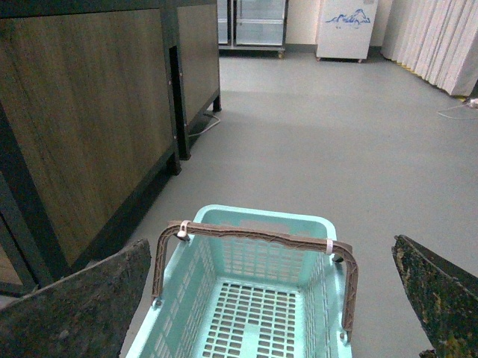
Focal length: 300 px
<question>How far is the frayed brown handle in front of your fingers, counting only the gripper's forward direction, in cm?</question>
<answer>22.5</answer>
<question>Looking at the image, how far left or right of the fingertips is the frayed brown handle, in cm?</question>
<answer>right 7.0</answer>
